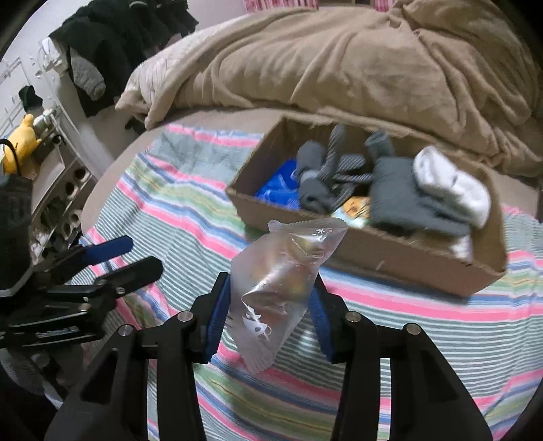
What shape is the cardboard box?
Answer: Rectangular, with an open top
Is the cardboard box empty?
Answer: No, it has several items inside it.
Along the viewing direction, how far away is pixel (294, 124)? Use cm. Use a full sentence.
Answer: Measured from the camera, pixel (294, 124) is 22 centimeters away.
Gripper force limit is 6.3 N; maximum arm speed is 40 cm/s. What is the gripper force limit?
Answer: 6.3 N
distance from camera to the striped cloth at (163, 203)? Use cm. Use a full sentence.
Answer: In this image, the depth of the striped cloth at (163, 203) is roughly 29 centimeters.
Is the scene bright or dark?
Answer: The scene is brightly lit.
